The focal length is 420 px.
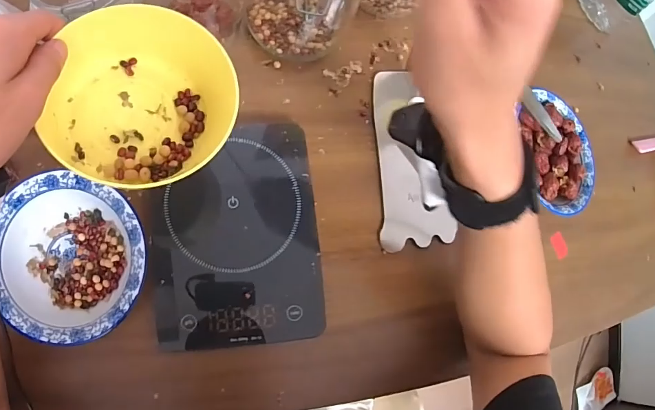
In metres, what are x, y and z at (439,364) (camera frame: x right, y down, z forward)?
(0.124, 0.159, 0.408)

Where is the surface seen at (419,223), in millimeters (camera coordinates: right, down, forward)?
(94, 17, 422)

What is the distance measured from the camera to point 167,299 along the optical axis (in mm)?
325

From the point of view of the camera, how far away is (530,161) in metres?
0.23

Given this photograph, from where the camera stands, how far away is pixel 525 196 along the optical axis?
8.84 inches

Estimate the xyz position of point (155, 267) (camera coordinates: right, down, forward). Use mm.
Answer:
(-141, 52, 328)

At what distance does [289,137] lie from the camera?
15.15 inches

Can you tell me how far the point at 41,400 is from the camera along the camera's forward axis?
297mm

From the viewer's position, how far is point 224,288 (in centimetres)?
34.0

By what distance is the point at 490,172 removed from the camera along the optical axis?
209 mm

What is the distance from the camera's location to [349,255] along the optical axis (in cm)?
38.7

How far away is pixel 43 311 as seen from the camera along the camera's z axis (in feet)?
0.92
